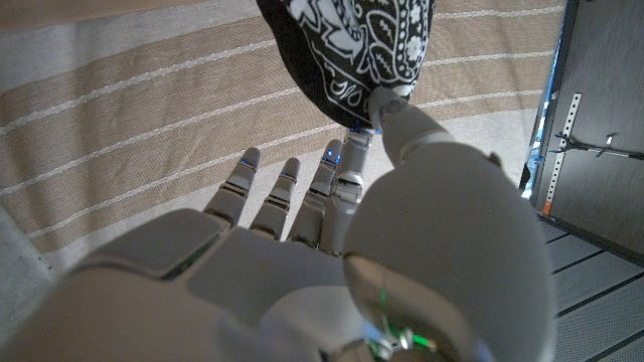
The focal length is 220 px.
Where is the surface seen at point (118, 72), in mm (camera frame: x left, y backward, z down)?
(456, -491, -236)

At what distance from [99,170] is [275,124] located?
434 millimetres

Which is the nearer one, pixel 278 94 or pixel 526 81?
pixel 278 94

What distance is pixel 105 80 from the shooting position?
1.609 feet

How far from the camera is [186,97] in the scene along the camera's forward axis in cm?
53.5

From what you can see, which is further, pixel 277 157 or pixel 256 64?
pixel 277 157

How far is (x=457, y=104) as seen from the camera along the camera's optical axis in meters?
0.716

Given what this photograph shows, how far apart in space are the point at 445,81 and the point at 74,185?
1.025 m

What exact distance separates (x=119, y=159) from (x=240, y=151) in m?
0.282

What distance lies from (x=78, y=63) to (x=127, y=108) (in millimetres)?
104

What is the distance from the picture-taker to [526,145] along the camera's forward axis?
2.761ft

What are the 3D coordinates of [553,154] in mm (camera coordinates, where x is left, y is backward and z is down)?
(-1554, -1526, -219)

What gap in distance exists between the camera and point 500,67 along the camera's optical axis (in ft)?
2.337

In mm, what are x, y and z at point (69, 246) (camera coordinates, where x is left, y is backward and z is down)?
(669, -585, 140)

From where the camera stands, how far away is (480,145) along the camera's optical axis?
792mm

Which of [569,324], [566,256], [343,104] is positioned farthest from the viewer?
[566,256]

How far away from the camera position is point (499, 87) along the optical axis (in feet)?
2.408

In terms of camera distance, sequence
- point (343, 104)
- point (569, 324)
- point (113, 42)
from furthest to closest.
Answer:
point (569, 324), point (113, 42), point (343, 104)

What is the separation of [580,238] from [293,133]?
6.887 feet

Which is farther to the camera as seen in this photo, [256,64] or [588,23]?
[588,23]

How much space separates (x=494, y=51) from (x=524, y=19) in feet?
0.388

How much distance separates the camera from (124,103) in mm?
511

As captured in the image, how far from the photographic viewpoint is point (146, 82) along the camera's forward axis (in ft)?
1.666
